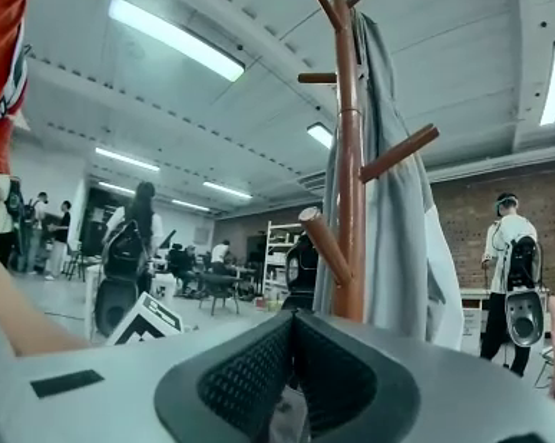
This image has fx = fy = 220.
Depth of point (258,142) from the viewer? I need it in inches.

About 124.5 inches

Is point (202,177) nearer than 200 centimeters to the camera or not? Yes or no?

No

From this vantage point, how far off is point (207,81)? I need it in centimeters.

About 200.7 centimeters

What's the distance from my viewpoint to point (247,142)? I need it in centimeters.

About 320.5 centimeters

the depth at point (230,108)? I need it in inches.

About 95.6 inches

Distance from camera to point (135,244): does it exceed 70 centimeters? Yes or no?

Yes

